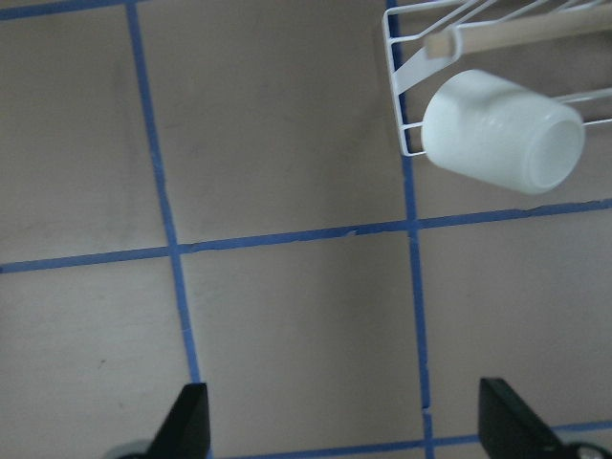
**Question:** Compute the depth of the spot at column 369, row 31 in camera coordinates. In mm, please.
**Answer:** I'd estimate 407 mm.

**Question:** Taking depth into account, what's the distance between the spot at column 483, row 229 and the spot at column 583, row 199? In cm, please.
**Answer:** The distance is about 10.0 cm.

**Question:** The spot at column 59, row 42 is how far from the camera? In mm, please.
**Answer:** It's roughly 412 mm from the lens.

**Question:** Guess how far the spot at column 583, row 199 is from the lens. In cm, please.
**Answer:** Around 43.0 cm.

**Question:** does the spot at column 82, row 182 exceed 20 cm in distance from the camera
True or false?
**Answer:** true

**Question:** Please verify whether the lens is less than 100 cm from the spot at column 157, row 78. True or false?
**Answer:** true

